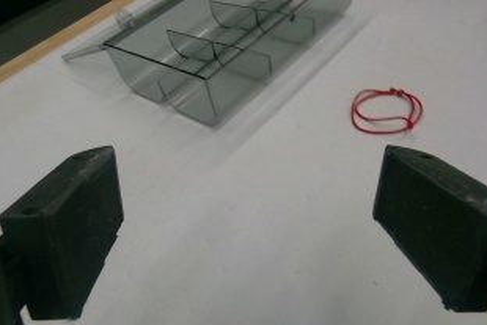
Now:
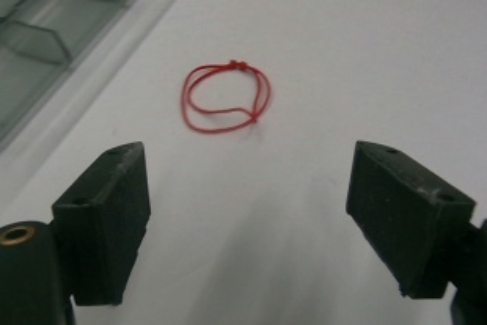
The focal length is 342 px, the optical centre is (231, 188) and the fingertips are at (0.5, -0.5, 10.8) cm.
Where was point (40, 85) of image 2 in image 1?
[244, 92]
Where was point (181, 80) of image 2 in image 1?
[350, 98]
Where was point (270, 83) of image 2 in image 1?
[422, 105]
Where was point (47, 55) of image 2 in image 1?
[253, 73]
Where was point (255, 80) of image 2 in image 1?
[410, 102]
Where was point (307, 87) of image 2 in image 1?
[453, 109]
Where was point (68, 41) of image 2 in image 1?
[273, 64]
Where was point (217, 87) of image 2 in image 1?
[379, 104]
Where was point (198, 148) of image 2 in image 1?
[364, 142]
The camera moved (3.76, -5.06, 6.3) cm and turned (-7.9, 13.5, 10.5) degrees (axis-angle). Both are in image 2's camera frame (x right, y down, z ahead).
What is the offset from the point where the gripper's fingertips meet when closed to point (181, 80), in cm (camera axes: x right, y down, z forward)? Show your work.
In image 1: (350, 98)
Lens distortion: small
Without the rotation = (350, 98) rotated by (7.9, -13.5, -10.5) degrees = (247, 38)
Disparity in x = 247 - 181 = 66 px
Pixels from centre = 247 - 231 = 16 px
Depth = (focal length * move right - pixels from centre * move ahead) / disparity = (342 * 3.76 - 16 * 6.3) / 66 = (1285.92 - 100.8) / 66 = 1185.12 / 66 = 18.0 cm
Right of the camera = (x - centre x) * depth / focal length = (181 - 231) * 18.0 / 342 = -2.6 cm
Down from the camera = (y - centre y) * depth / focal length = (80 - 188) * 18.0 / 342 = -5.7 cm
From the fingertips = (right, down, depth) - fingertips = (-2.6, -5.7, 18.0) - (0.5, -0.5, 10.8) = (-3.1, -5.2, 7.2) cm
Between the fingers? no
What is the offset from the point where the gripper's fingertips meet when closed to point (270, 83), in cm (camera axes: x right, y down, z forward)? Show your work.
In image 1: (422, 105)
Lens distortion: small
Without the rotation = (422, 105) rotated by (7.9, -13.5, -10.5) degrees = (313, 38)
Disparity in y = 38 - 83 = -45 px
Pixels from centre = 38 - 188 = -150 px
Depth = (focal length * move down - pixels from centre * move ahead) / disparity = (342 * (-5.06) - (-150) * 6.3) / (-45) = (-1730.52 - (-945)) / (-45) = -785.52 / (-45) = 17.5 cm
Right of the camera = (x - centre x) * depth / focal length = (270 - 231) * 17.5 / 342 = 2.0 cm
Down from the camera = (y - centre y) * depth / focal length = (83 - 188) * 17.5 / 342 = -5.4 cm
From the fingertips = (right, down, depth) - fingertips = (2.0, -5.4, 17.5) - (0.5, -0.5, 10.8) = (1.5, -4.9, 6.7) cm
Between the fingers? no
